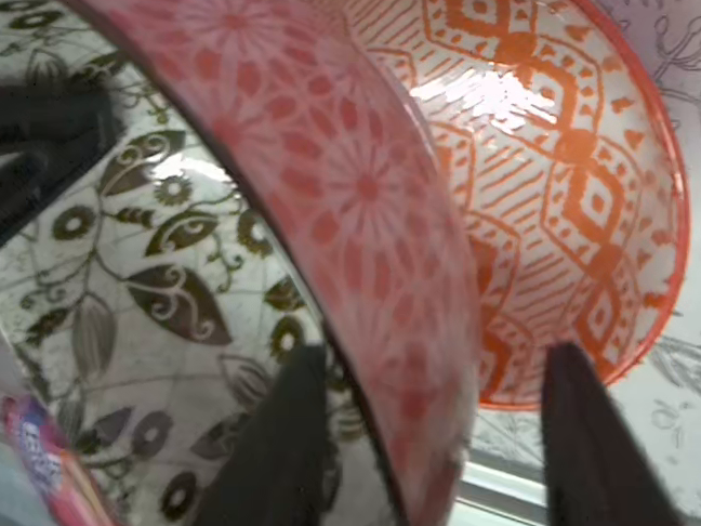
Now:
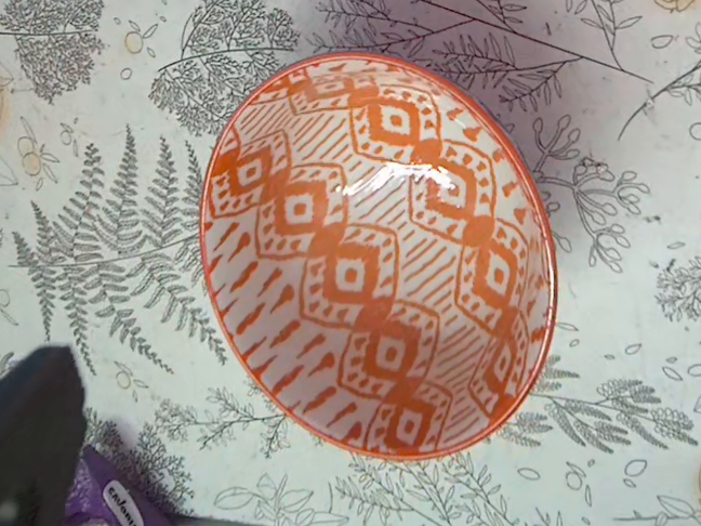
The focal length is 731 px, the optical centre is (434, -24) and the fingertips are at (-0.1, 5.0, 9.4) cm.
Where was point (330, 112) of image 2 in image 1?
out of view
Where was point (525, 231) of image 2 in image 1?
[638, 158]
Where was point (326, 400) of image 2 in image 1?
[378, 307]
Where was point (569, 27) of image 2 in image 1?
out of view
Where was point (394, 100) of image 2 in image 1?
out of view
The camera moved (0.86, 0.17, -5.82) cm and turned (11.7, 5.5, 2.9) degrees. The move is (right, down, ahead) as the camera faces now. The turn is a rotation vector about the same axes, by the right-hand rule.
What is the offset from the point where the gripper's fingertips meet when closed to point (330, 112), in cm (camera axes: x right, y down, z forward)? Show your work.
In image 1: out of view, so can't triangulate
Depth ≈ 26.1 cm
Right of the camera ≈ -3.7 cm
Down from the camera ≈ 4.5 cm
Offset = (right, down, depth) − fingertips = (-3.7, 4.5, 26.1) − (-0.1, 5.0, 9.4) = (-3.6, -0.5, 16.7) cm
Would the fingertips close on that exact spot? no
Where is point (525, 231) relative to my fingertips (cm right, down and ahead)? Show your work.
In image 1: (638, 158)
Lens distortion: small, but non-square pixels can throw off triangulation
Depth ≈ 23.7 cm
Right of the camera ≈ 3.0 cm
Down from the camera ≈ 7.7 cm
Offset = (right, down, depth) − fingertips = (3.0, 7.7, 23.7) − (-0.1, 5.0, 9.4) = (3.1, 2.7, 14.3) cm
Would the fingertips close on that exact spot? no
